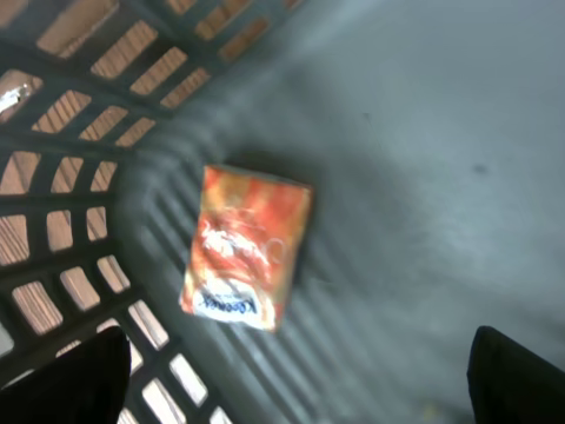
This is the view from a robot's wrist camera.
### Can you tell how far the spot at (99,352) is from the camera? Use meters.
approximately 0.082 meters

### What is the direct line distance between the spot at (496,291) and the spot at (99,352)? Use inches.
approximately 7.1 inches

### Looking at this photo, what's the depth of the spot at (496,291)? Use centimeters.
approximately 18.8 centimeters

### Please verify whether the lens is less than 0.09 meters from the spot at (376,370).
no

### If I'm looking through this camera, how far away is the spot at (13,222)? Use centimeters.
approximately 16.4 centimeters

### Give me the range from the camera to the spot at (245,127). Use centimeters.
approximately 20.4 centimeters

